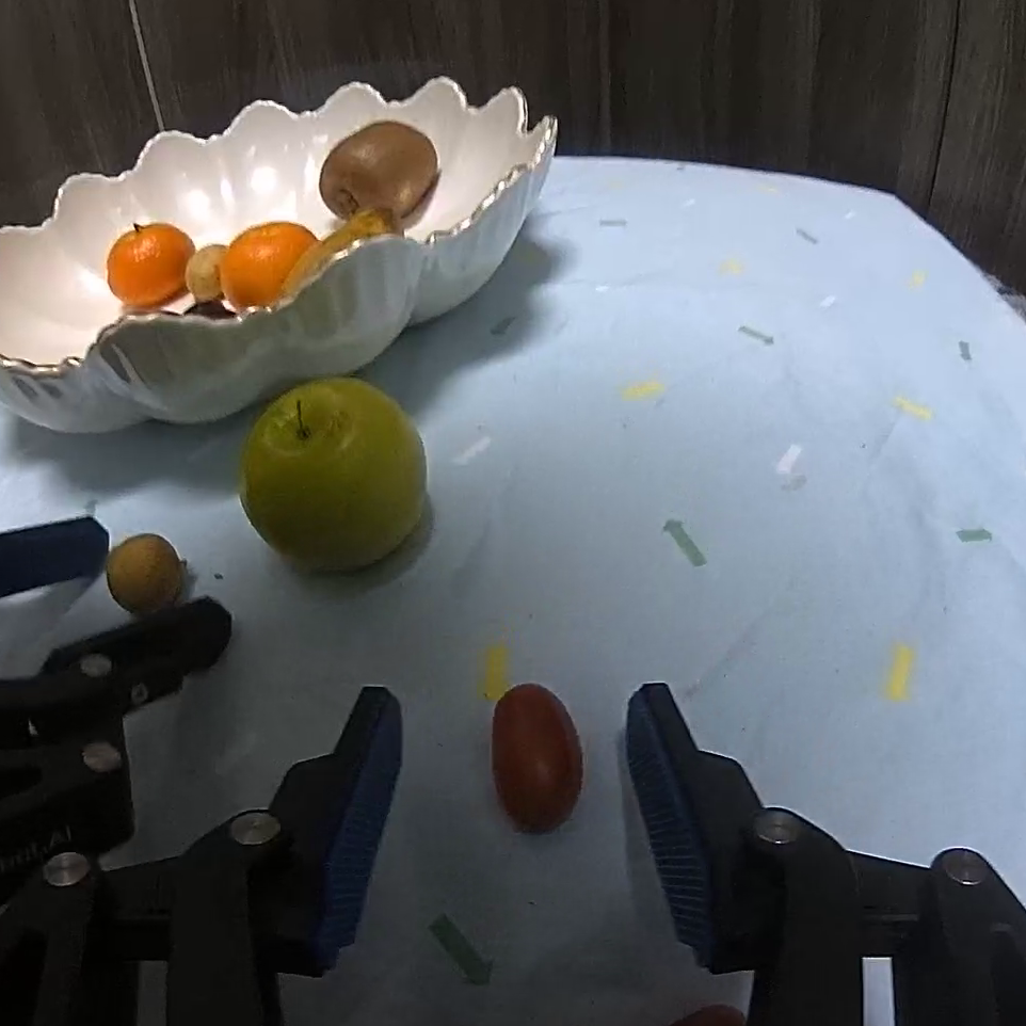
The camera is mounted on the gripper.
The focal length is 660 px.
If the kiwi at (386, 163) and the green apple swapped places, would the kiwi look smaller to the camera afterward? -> no
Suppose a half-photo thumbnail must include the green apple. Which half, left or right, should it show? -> left
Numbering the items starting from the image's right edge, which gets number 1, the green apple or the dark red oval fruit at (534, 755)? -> the dark red oval fruit
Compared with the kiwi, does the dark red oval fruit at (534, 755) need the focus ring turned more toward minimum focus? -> yes
